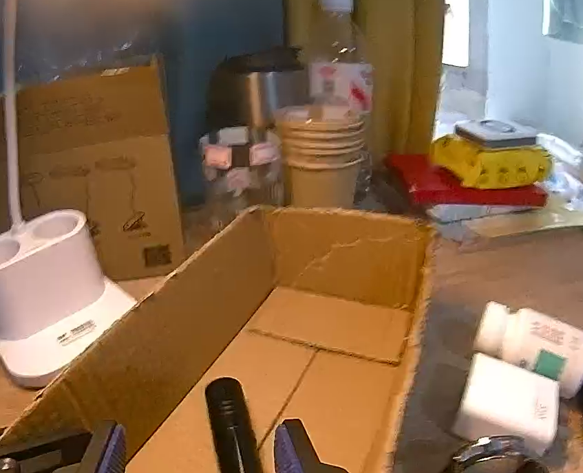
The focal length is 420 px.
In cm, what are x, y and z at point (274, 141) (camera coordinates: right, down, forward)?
(-1.2, -7.7, 34.0)

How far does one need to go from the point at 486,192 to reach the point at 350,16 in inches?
8.66

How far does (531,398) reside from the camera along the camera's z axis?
0.627ft

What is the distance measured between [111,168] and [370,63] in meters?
0.274

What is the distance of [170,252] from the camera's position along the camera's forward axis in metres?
0.332

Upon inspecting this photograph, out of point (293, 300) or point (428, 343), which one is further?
point (293, 300)

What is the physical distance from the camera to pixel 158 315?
202 mm

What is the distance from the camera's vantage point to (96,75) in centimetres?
23.9

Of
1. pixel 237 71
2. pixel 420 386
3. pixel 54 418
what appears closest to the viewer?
pixel 54 418

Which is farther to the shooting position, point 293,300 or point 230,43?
point 230,43

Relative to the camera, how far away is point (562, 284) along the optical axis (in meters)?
0.332

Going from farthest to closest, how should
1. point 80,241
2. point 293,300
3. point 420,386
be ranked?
point 293,300
point 80,241
point 420,386

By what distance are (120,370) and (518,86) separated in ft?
8.388

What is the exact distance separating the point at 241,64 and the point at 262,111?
0.153ft

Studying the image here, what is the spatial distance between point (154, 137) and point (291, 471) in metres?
0.251

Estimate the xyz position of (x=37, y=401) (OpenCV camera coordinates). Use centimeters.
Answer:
(-9.7, 6.2, 13.3)

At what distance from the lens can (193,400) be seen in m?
0.220

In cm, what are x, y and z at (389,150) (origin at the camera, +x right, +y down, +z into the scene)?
(11.9, -10.5, 49.9)

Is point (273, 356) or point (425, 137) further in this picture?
point (425, 137)

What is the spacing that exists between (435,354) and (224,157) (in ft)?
0.654

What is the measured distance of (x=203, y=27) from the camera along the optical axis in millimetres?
362

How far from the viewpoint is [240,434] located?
0.584 feet

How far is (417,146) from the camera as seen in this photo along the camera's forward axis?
1.661 feet
